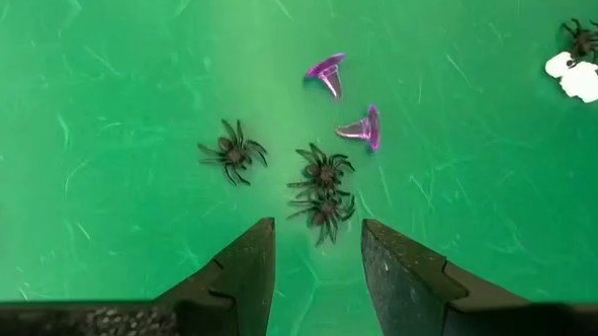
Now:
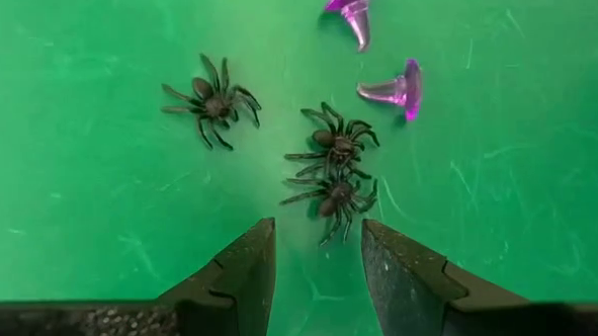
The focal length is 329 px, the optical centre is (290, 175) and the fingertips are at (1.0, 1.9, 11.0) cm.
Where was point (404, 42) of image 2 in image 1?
[368, 89]
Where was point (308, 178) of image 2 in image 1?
[304, 200]
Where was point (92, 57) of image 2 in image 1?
[148, 129]
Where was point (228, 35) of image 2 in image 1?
[239, 103]
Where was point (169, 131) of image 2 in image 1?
[205, 175]
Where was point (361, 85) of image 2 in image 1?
[338, 127]
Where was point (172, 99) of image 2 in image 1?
[205, 153]
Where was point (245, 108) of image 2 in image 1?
[256, 155]
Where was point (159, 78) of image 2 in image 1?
[195, 139]
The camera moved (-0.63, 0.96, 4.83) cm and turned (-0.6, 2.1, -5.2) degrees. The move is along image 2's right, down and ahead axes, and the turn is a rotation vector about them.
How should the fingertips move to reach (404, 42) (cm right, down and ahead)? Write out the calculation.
In image 1: (368, 89)
Lens distortion: small
Corrected for the turn = (368, 89) rotated by (0.6, -2.1, 5.2) degrees = (363, 93)
Parallax in y = 93 - 42 = 51 px
Pixels from centre = 93 - 175 = -82 px
Depth = (focal length × move down - pixels from centre × move ahead) / parallax = (329 × 0.96 - (-82) × 4.83) / 51 = (315.84 - (-396.06)) / 51 = 711.9 / 51 = 14.0 cm
Right of the camera = (x - centre x) × depth / focal length = (404 - 290) × 14.0 / 329 = 4.9 cm
Down from the camera = (y - centre y) × depth / focal length = (42 - 175) × 14.0 / 329 = -5.7 cm
From the fingertips = (right, down, depth) - fingertips = (4.9, -5.7, 14.0) - (1.0, 1.9, 11.0) = (3.9, -7.6, 3.0) cm
If I closed now, would that point be between the fingertips? no
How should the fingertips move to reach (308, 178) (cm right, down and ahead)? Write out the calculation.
In image 1: (304, 200)
Lens distortion: small
Corrected for the turn = (304, 200) rotated by (0.6, -2.1, 5.2) degrees = (290, 197)
Parallax in y = 197 - 178 = 19 px
Pixels from centre = 197 - 175 = 22 px
Depth = (focal length × move down - pixels from centre × move ahead) / parallax = (329 × 0.96 - 22 × 4.83) / 19 = (315.84 - 106.26) / 19 = 209.58 / 19 = 11.0 cm
Right of the camera = (x - centre x) × depth / focal length = (308 - 290) × 11.0 / 329 = 0.6 cm
Down from the camera = (y - centre y) × depth / focal length = (178 - 175) × 11.0 / 329 = 0.1 cm
From the fingertips = (right, down, depth) - fingertips = (0.6, 0.1, 11.0) - (1.0, 1.9, 11.0) = (-0.4, -1.8, 0.0) cm
If I closed now, would that point be between the fingertips? maybe
